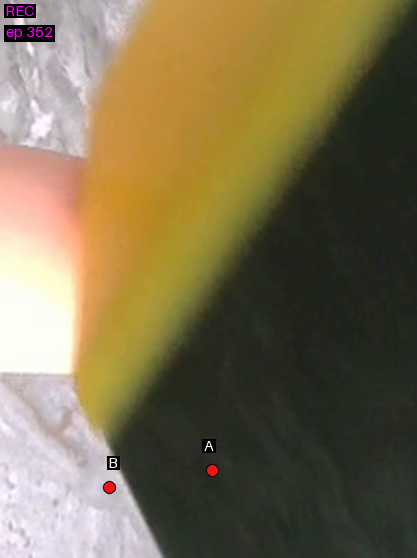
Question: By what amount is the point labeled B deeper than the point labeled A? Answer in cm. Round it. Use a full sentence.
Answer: The additional distance from the camera to the point labeled B, beyond the point labeled A, is 25 cm.

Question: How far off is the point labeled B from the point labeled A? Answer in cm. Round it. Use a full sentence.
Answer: The Euclidean distance from the point labeled A to the point labeled B measures 26 cm.

